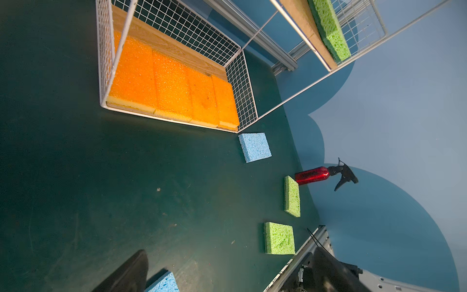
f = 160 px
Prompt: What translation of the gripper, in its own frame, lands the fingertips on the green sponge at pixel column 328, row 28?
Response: Right: 14.1 cm / up: 14.2 cm / forward: 21.8 cm.

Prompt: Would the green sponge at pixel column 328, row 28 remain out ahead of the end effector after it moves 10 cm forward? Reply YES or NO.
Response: YES.

